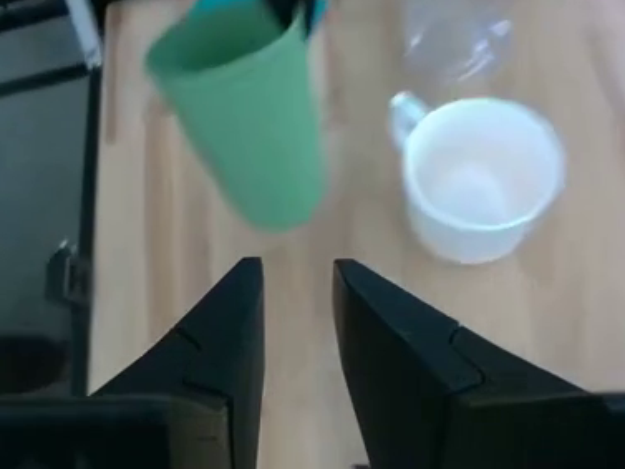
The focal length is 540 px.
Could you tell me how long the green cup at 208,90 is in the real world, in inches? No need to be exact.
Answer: About 5 in.
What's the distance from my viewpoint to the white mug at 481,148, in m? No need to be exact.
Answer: Maybe 0.34 m.
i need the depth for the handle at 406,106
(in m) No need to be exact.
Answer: I'd say 0.37 m.
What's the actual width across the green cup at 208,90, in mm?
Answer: About 69 mm, judging by the image.
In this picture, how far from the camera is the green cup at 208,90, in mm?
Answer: I'd estimate 248 mm.
